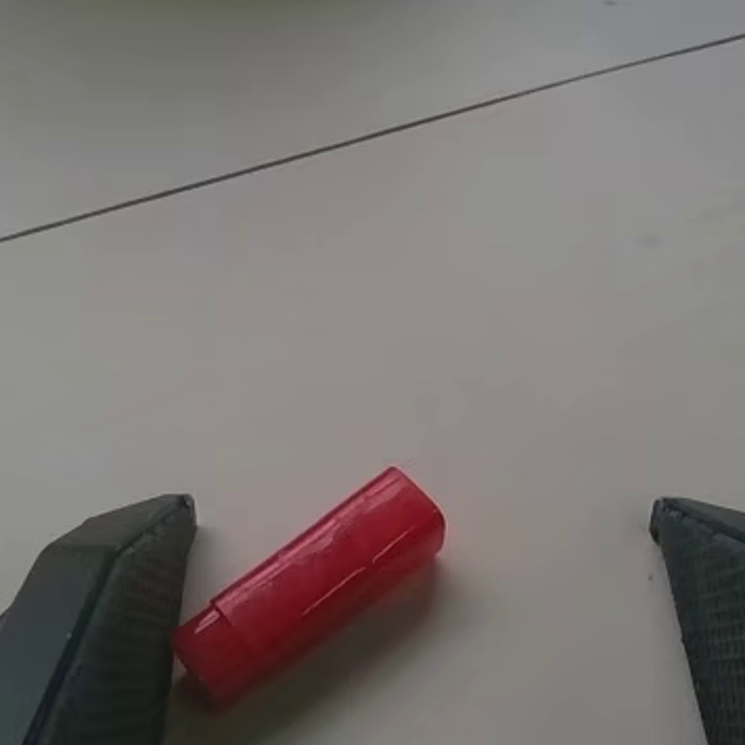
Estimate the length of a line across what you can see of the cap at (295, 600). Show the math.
True size ≈ 3.3 cm
Edges: (191, 677), (432, 500)
Size in pixels = √((432 - 191)² + (677 - 500)²) = 299 px
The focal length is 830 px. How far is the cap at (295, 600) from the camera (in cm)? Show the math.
Depth = focal length × true size / size in pixels = 830 × 3.3 / 299 = 9.2 cm
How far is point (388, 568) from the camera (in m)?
0.093
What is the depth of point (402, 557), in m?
0.093
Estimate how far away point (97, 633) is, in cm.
6.9
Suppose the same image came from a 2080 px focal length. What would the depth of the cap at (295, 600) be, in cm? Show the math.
Depth = focal length × true size / size in pixels = 2080 × 3.3 / 299 = 23.0 cm
